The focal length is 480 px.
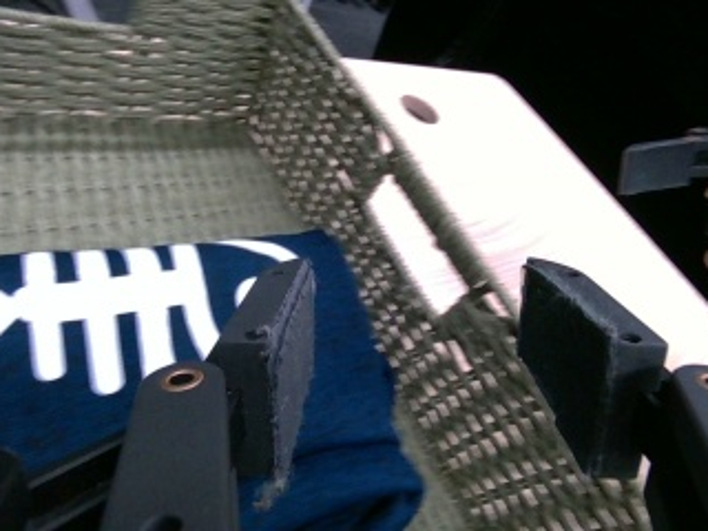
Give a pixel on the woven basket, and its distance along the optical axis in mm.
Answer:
(428, 332), 259 mm

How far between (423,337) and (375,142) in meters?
0.110

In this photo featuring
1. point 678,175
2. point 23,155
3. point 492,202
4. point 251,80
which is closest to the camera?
point 678,175

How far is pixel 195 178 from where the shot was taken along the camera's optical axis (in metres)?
0.336

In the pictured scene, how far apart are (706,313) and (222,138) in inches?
22.86

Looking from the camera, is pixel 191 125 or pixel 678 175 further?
pixel 191 125

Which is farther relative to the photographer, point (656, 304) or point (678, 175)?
point (656, 304)

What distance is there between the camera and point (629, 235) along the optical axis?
0.591 metres

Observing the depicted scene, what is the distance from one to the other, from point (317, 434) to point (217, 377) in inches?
6.05

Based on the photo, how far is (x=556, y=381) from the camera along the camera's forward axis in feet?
0.282

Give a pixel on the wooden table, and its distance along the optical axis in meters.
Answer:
(527, 186), 0.548 meters

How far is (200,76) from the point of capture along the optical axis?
33.8 centimetres

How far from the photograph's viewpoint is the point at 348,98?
10.84 inches

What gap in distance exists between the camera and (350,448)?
211 mm

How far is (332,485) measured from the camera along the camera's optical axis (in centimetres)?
19.5

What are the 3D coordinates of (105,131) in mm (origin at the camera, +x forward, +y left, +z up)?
(327, 166, 89)

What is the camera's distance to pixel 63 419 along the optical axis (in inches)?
7.03

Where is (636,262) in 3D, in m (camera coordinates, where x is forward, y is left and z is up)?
(0.556, -0.337, 0.004)

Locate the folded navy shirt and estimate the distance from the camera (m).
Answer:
[105,363], 0.196 m

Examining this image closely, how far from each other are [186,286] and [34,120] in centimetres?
18.0
